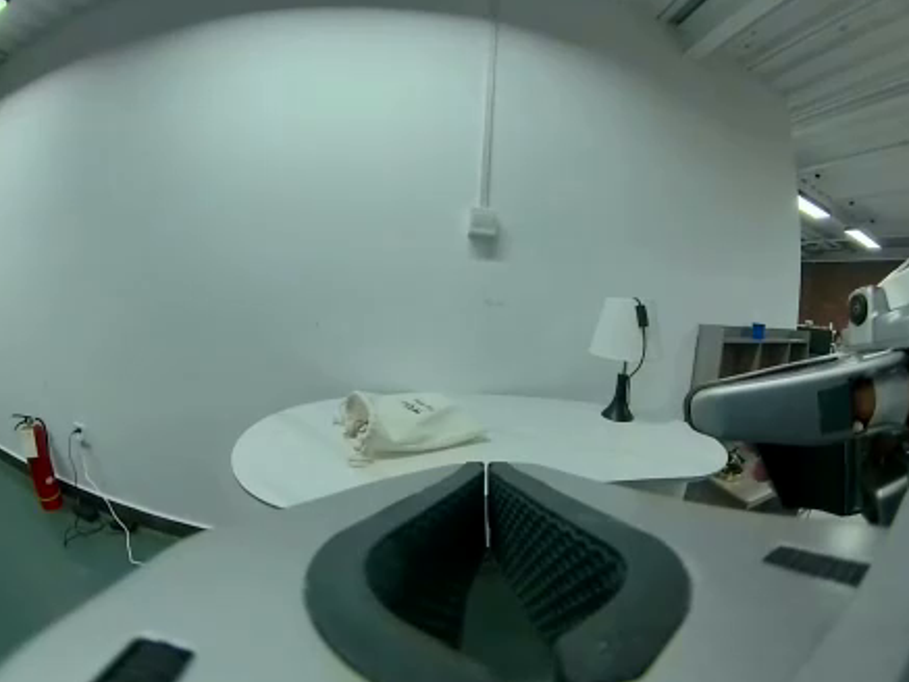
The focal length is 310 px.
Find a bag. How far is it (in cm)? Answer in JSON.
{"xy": [402, 418], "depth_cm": 66.0}
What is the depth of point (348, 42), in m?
0.89
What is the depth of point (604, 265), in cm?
113.2
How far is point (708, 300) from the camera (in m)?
1.26
